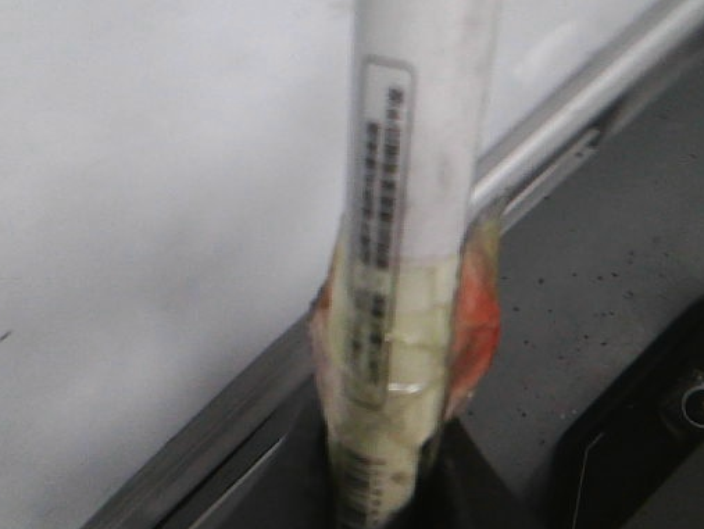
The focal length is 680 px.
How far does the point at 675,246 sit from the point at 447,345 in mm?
1035

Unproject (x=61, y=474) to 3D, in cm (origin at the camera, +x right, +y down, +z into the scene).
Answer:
(-8.6, 6.2, 20.9)

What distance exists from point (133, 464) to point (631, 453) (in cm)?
78.8

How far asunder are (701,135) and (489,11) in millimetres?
1096

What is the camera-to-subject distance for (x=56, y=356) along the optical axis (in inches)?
7.35

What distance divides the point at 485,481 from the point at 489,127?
15.0 centimetres

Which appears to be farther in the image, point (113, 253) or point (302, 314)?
point (302, 314)

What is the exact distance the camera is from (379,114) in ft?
0.23

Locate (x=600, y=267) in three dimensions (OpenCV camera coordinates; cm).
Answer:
(37.5, 0.4, 102.1)

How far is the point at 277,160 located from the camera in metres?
0.19

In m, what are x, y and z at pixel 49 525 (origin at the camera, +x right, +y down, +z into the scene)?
(-0.093, 0.081, 0.218)

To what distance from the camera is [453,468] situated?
0.296 feet

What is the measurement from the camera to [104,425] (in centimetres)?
20.7

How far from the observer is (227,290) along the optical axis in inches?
7.95

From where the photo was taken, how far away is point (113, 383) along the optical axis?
200 mm

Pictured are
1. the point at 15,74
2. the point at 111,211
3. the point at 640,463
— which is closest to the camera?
the point at 15,74

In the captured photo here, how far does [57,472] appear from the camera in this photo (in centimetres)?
20.8

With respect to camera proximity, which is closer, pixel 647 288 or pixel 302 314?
pixel 302 314

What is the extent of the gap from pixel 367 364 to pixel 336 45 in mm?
117

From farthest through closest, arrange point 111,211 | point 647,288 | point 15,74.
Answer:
point 647,288, point 111,211, point 15,74

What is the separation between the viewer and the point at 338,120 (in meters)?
0.19

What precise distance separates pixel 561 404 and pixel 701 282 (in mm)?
272
